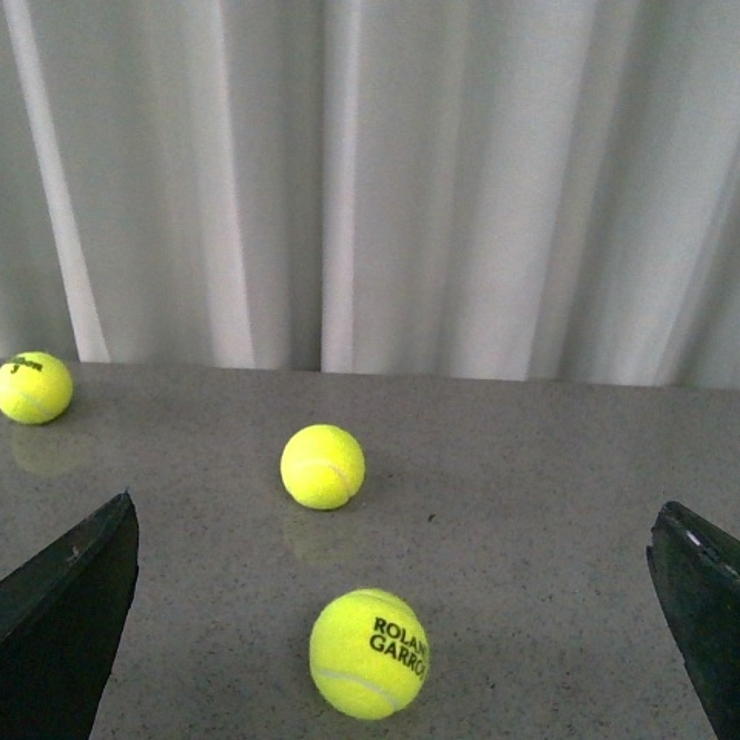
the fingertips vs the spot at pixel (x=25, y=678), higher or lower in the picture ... Higher.
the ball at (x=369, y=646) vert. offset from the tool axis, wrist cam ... Down by 8.5 inches.
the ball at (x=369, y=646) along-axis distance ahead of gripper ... 5.3 inches.
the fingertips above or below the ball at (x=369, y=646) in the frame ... Above.
